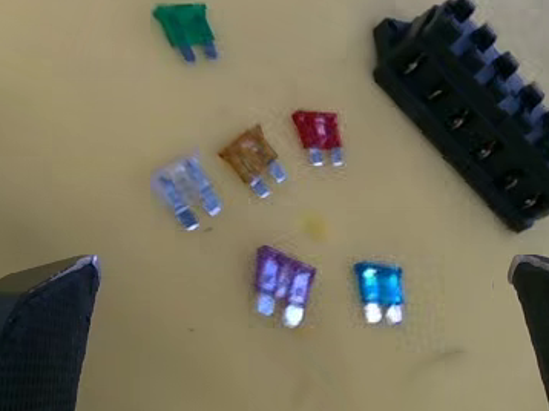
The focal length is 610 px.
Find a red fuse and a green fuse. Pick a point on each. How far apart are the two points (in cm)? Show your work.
Red fuse: pixel (315, 135), depth ≈ 20.5 cm
Green fuse: pixel (184, 26), depth ≈ 18.9 cm
Offset across the image ≈ 5.3 cm
Depth offset = 20.5 - 18.9 = 1.6 cm
Distance = √(offset across the image² + depth offset²) = √(5.3² + 1.6²) = 5.5 cm
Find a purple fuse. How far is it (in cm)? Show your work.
Location: (282, 278)
Edges: (270, 315), (288, 256)
Size in the image = √((288 - 270)² + (315 - 256)²) = 62 px
Physical size ≈ 1.8 cm
Distance = focal length · physical size / size in the image = 610 · 1.8 / 62 = 17.7 cm
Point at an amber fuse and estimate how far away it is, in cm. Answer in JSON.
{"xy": [253, 154], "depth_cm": 18.9}
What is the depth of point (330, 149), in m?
0.211
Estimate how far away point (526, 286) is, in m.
0.094
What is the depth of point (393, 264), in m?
0.205
